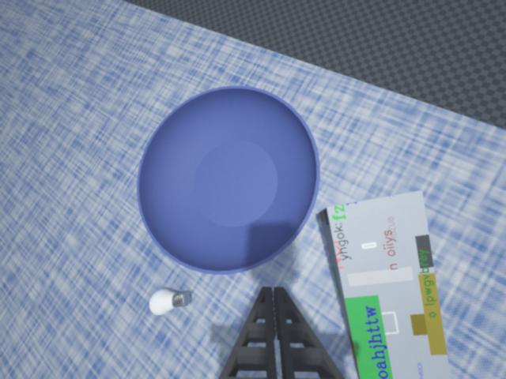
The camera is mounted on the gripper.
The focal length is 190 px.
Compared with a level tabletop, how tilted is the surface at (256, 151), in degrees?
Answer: About 0°.
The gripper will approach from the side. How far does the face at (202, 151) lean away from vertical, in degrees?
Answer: About 63°.
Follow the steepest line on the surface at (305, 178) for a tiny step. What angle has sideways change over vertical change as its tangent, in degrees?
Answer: About 39°.
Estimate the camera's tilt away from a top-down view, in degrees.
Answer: About 17°.
